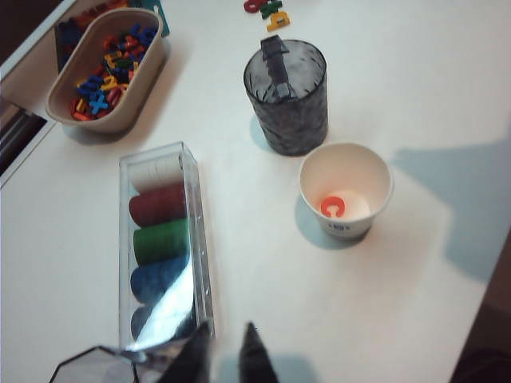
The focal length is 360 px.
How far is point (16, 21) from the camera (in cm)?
54.0
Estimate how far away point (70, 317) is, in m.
0.38
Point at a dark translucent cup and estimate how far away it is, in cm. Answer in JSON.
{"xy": [284, 76], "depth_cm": 39.1}
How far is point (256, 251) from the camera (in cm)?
36.9
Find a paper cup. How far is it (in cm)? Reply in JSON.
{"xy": [345, 171], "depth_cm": 33.7}
